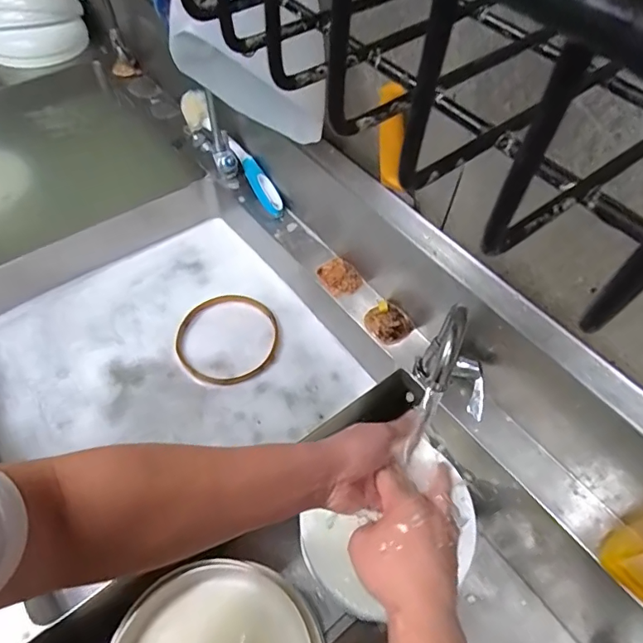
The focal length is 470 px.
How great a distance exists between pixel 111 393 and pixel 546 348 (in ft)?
2.034

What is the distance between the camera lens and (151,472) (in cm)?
37.1

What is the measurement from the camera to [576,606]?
67.2cm

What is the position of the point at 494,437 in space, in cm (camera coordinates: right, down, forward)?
(22.7, 15.3, 61.9)

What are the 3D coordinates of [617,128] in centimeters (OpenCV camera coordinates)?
(24.2, -15.7, 38.4)

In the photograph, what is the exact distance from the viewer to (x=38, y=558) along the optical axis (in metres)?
0.315

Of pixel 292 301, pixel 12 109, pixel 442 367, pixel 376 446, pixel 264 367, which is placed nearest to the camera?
pixel 442 367

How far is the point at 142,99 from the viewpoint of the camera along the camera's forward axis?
109.2cm

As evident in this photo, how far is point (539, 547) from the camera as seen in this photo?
0.692 m

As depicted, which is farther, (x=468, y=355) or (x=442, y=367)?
(x=468, y=355)

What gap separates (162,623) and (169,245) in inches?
24.88

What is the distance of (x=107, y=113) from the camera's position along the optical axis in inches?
44.80

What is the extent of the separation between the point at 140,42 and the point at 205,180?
0.425 meters

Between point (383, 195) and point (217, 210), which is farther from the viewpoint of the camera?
point (217, 210)

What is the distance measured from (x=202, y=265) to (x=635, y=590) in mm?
800

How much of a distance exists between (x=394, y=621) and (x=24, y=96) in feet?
4.144

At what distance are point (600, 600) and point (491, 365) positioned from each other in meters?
0.374

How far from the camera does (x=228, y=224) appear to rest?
965 millimetres

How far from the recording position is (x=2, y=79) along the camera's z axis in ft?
3.856

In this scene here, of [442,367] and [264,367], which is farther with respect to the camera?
[264,367]

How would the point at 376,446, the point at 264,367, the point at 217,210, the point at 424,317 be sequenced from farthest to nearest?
the point at 217,210 > the point at 264,367 > the point at 424,317 > the point at 376,446

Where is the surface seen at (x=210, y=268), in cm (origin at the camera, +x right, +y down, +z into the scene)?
(-21.4, -10.3, 90.6)

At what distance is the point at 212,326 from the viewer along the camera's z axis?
0.806 meters
